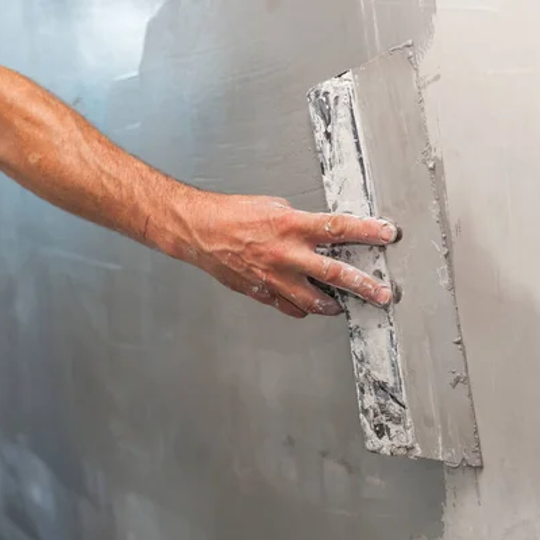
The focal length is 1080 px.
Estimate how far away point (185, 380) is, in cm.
124.3
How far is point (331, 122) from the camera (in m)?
0.905
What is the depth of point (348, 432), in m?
1.042
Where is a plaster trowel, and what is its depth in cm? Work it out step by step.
Pixel: (421, 262)
Endpoints: (369, 64), (429, 456)
Span in the image = sqrt((429 - 369)**2 + (456 - 64)**2) = 397 px
Actual span ~ 33.0 cm
Depth = focal length * actual span / span in the image = 1080 * 33.0 / 397 = 89.8 cm
